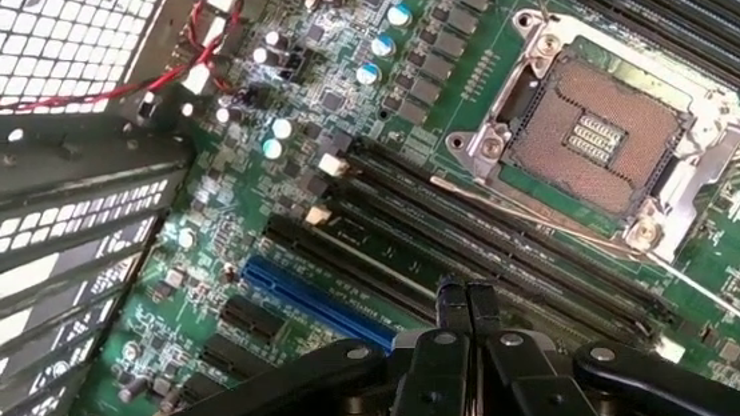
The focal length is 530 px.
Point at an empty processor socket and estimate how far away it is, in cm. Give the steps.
Location: (595, 135)
Edge pixels: (530, 103), (660, 171)
Span in pixels = √((660 − 530)² + (171 − 103)²) = 147 px
Physical span ≈ 5.8 cm
Depth = focal length × physical span ÷ span in pixels = 530 × 5.8 ÷ 147 = 20.9 cm
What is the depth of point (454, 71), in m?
0.213
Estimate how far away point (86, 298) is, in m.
0.202
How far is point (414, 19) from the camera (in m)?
0.213
